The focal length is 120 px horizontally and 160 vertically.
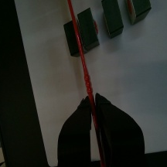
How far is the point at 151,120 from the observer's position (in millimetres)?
194

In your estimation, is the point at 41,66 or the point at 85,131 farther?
the point at 41,66

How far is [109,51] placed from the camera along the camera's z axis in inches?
7.93

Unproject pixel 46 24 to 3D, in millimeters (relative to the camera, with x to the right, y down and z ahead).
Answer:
(-68, -80, 224)

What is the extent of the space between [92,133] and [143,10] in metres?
0.17

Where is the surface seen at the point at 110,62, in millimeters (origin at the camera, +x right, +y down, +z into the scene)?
(45, -27, 202)

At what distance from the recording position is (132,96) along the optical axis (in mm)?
198

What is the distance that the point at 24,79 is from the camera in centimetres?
24.5

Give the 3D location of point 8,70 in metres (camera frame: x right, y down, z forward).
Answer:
(-0.152, -0.019, 0.252)

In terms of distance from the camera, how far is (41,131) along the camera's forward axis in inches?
9.63

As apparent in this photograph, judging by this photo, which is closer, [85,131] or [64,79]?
[85,131]

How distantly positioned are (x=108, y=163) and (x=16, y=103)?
222 mm

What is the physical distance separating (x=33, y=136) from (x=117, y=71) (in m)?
0.19

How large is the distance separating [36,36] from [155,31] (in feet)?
0.67

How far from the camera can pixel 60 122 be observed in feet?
0.77

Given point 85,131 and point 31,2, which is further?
point 31,2

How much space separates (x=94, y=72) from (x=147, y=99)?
9.4 cm

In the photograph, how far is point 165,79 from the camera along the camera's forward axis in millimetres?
184

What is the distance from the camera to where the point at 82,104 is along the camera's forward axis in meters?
0.11

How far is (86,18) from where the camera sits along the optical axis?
0.558ft

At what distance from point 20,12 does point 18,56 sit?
0.204ft

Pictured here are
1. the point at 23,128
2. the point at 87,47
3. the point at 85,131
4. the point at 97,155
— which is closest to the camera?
the point at 85,131

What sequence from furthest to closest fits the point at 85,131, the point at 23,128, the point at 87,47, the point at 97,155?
the point at 23,128
the point at 97,155
the point at 87,47
the point at 85,131
